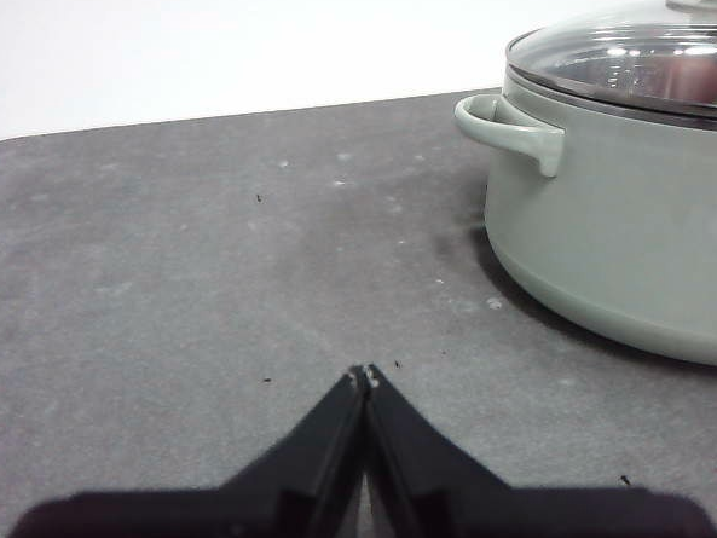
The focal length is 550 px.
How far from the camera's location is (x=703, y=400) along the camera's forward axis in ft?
0.904

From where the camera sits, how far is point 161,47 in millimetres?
694

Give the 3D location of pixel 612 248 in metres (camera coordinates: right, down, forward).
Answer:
(0.124, -0.010, 0.268)

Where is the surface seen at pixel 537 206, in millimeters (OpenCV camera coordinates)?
(97, -34, 297)

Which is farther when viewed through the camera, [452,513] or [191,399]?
[191,399]

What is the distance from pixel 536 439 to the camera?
262mm

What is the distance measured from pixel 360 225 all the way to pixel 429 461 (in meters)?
0.377

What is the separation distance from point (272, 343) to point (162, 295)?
0.329 feet

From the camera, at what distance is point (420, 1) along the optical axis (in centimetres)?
73.4

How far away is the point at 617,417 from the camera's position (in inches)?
10.65

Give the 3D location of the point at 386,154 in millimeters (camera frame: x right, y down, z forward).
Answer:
(30, -125, 596)

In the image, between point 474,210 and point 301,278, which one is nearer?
point 301,278

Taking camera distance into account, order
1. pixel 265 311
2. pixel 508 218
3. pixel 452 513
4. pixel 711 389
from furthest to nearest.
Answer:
pixel 265 311 → pixel 508 218 → pixel 711 389 → pixel 452 513

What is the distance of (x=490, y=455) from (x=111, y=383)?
0.208 m

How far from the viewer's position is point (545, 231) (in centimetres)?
29.7

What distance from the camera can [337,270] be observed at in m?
0.399

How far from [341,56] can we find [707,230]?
60.5cm

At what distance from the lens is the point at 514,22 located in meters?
0.775

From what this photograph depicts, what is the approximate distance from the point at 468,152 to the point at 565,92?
1.067 feet

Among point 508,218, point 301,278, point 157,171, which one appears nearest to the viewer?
point 508,218

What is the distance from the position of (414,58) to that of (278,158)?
0.980 ft

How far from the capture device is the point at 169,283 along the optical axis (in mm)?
394

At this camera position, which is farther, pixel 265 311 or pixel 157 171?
pixel 157 171
